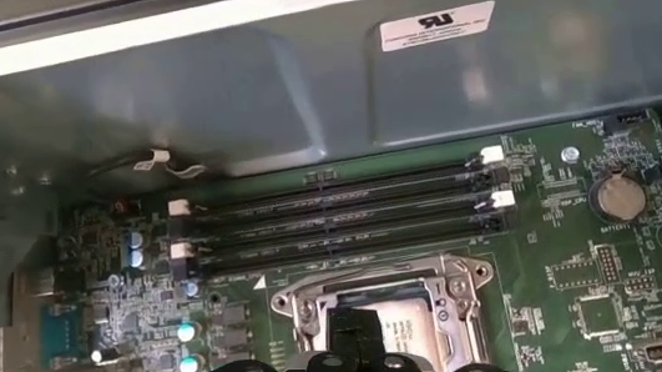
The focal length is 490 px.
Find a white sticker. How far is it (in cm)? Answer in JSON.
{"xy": [469, 20], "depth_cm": 13.4}
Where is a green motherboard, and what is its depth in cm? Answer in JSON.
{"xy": [596, 308], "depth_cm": 21.4}
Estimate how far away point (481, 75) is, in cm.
17.2
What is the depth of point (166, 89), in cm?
15.4
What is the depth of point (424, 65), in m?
0.157
